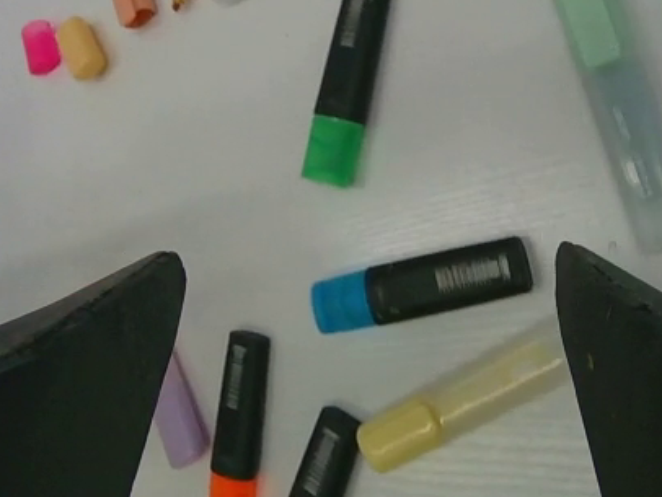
<question>How far ahead of the fingertips, in the direction they point, is the pink cap seen at (39, 38)? Use cm. Answer in JSON.</question>
<answer>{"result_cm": 27.7}</answer>
<question>How far ahead of the fingertips, in the direction they point, is the yellow cap seen at (398, 435)? Use cm. Answer in JSON.</question>
<answer>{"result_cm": 1.3}</answer>
<question>Is the pink cap seen at (39, 38) left or right of the gripper, and by how much? Use cm. Answer in JSON. Positive means right.</question>
<answer>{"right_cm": -23.4}</answer>
<question>I need to line up with the yellow cap seen at (398, 435). How far sideways? Use cm. Answer in JSON. Use signs: + is right.</question>
<answer>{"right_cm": 0.9}</answer>
